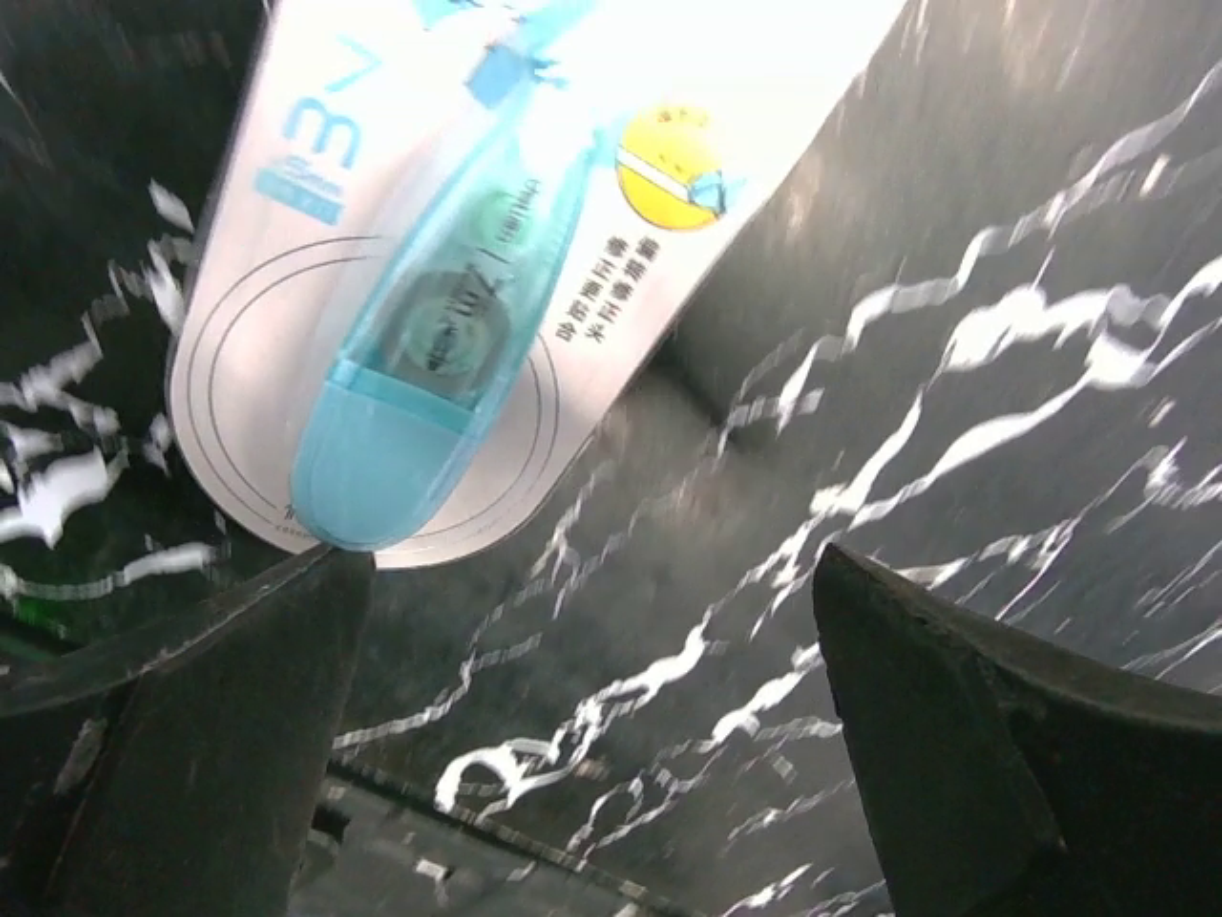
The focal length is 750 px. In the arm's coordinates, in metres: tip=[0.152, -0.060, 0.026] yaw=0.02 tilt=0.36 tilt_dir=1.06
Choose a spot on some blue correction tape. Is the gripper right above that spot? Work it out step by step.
Blue correction tape: pixel (432, 325)
Spot straight below the gripper: (576, 514)
Gap right in the picture ≈ -0.024 m
Gap up in the picture ≈ 0.055 m
Picture right, in the arm's axes = (cos(yaw), sin(yaw)) = (cos(0.02), sin(0.02)) = (1.000, 0.020)
Picture up, in the arm's axes = (-sin(yaw), cos(yaw)) = (-0.020, 1.000)
Move = gap right × picture right + gap up × picture up = -0.024 × (1.000, 0.020) + 0.055 × (-0.020, 1.000) = (-0.025, 0.055) m
New position = tip + move = (0.152, -0.060) + (-0.025, 0.055) = (0.127, -0.005) m
Length of the move = √((-0.025)² + 0.055²) = 0.060 m
Lined up (within 0.02 m)? 0.060 ≥ 0.02, so no
